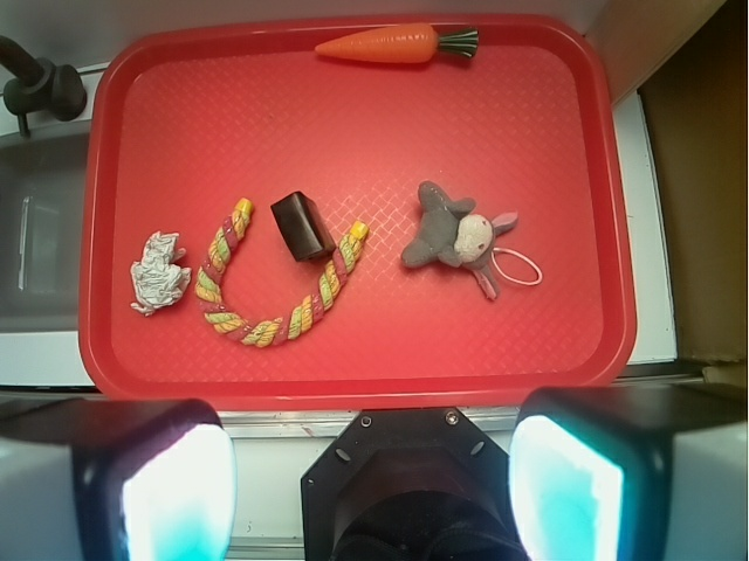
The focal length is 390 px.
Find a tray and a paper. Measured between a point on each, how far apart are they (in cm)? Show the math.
Tray: pixel (551, 127), depth ≈ 30.4 cm
Paper: pixel (158, 271), depth ≈ 28.5 cm
Offset across the image ≈ 32.9 cm
Depth offset = 30.4 − 28.5 = 1.9 cm
Total distance = √(offset across the image² + depth offset²) = √(32.9² + 1.9²) = 33.0 cm
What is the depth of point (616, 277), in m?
0.281
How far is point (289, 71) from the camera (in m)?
0.316
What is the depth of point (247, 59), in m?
0.318
